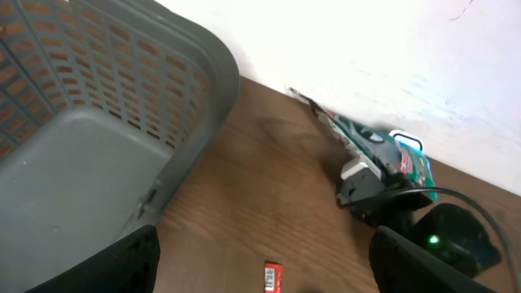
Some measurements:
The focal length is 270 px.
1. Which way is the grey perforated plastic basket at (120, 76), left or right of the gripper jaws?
Looks like left.
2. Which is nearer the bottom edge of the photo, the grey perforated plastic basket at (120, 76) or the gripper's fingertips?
The gripper's fingertips are nearer the bottom of the photo than the grey perforated plastic basket at (120, 76).
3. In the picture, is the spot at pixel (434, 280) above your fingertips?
No.
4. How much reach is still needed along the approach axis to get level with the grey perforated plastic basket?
Estimated 30.7 centimeters.
